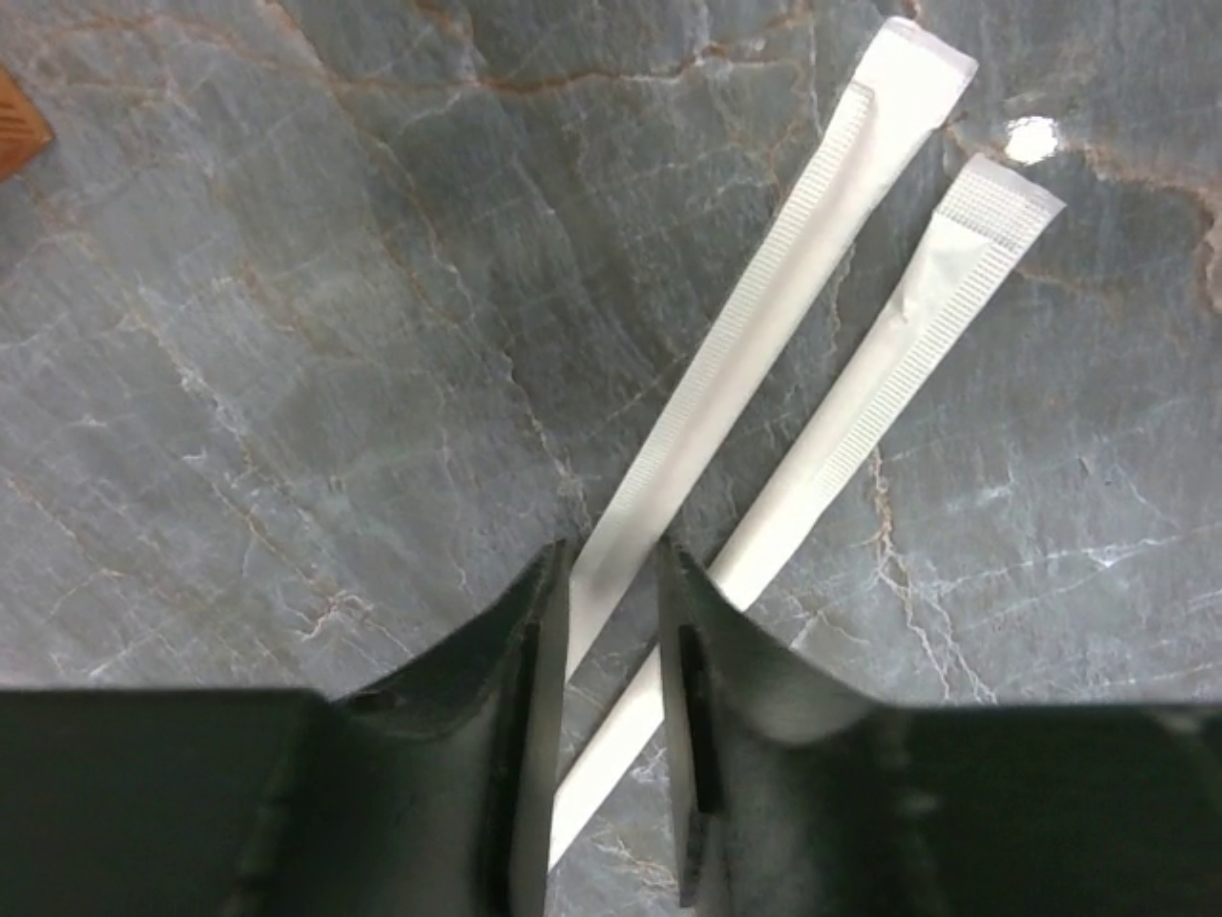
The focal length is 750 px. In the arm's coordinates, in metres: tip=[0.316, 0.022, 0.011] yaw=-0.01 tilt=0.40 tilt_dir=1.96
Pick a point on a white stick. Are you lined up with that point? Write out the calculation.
White stick: at (990, 214)
Where the gripper would land: (615, 547)
Offset right in the picture ≈ 0.058 m
Offset up in the picture ≈ 0.066 m
Picture right, in the arm's axes = (cos(yaw), sin(yaw)) = (cos(-0.01), sin(-0.01)) = (1.000, -0.010)
Picture up, in the arm's axes = (-sin(yaw), cos(yaw)) = (0.010, 1.000)
Move = offset right · picture right + offset up · picture up = 0.058 · (1.000, -0.010) + 0.066 · (0.010, 1.000) = (0.059, 0.065) m
Target = tip + move = (0.316, 0.022) + (0.059, 0.065) = (0.375, 0.087) m
Distance to move = √(0.059² + 0.065²) = 0.088 m
Lined up (within 0.02 m)? 0.088 ≥ 0.02, so no
